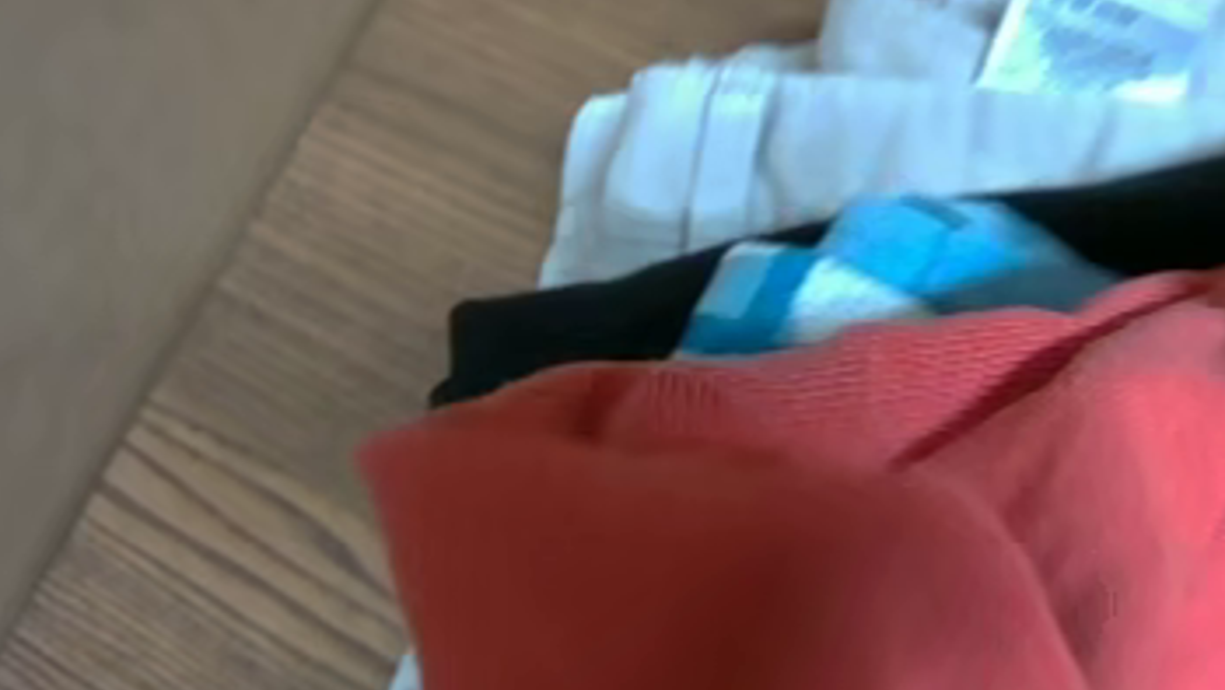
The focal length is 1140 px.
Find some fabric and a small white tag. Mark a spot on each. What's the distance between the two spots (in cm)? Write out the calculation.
Fabric: at (733, 152), depth ≈ 23.9 cm
Small white tag: at (1083, 43), depth ≈ 22.4 cm
Difference in the image plane ≈ 7.2 cm
Depth difference = 23.9 - 22.4 = 1.5 cm
Straight-line distance = √(difference in the image plane² + depth difference²) = √(7.2² + 1.5²) = 7.4 cm
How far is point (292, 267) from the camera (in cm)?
31.8
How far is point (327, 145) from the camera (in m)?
0.326
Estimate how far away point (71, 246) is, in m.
0.270
